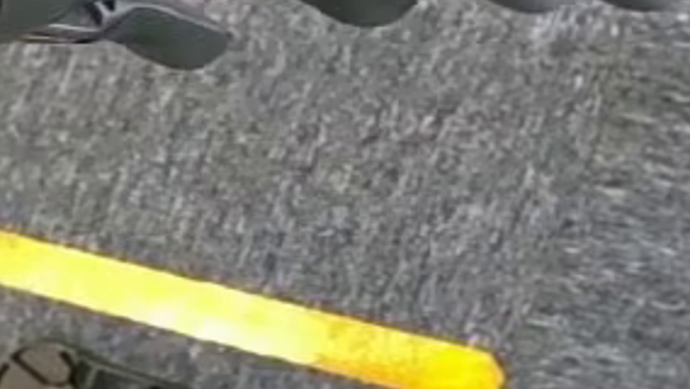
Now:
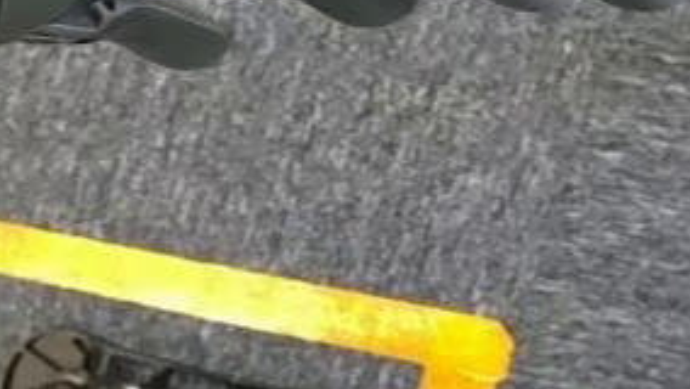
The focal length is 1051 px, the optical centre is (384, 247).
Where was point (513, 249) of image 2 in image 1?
[510, 281]
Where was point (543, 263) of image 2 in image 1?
[538, 298]
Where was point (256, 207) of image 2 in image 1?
[253, 228]
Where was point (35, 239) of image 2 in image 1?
[28, 249]
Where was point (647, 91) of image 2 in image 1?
[655, 129]
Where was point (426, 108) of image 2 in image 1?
[431, 136]
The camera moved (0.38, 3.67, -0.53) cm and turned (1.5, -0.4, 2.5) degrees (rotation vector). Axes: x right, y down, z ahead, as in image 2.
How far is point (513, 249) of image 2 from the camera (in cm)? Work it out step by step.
Match in image 1: (510, 281)
Lens distortion: small
Without the rotation = (510, 281) rotated by (-1.5, 0.4, -2.5) degrees = (520, 303)
Disparity in y = 303 - 249 = 54 px
Pixels from centre = 303 - 247 = 56 px
Depth = (focal length * move down - pixels from centre * move ahead) / disparity = (1051 * 3.67 - 56 * (-0.53)) / 54 = (3857.17 - (-29.68)) / 54 = 3886.85 / 54 = 72.0 cm
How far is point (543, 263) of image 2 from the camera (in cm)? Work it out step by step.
Match in image 1: (538, 298)
Lens distortion: small
Without the rotation = (538, 298) rotated by (-1.5, 0.4, -2.5) degrees = (548, 319)
Disparity in y = 319 - 263 = 56 px
Pixels from centre = 319 - 247 = 72 px
Depth = (focal length * move down - pixels from centre * move ahead) / disparity = (1051 * 3.67 - 72 * (-0.53)) / 56 = (3857.17 - (-38.16)) / 56 = 3895.33 / 56 = 69.6 cm
